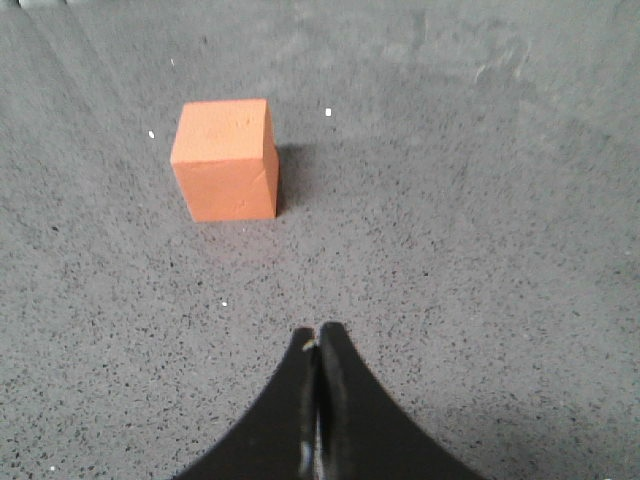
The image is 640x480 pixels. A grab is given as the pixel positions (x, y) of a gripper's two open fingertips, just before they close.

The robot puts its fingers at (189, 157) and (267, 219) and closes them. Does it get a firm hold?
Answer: No

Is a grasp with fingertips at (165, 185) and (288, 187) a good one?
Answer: Yes

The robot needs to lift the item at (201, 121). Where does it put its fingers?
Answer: [[169, 166], [292, 167]]

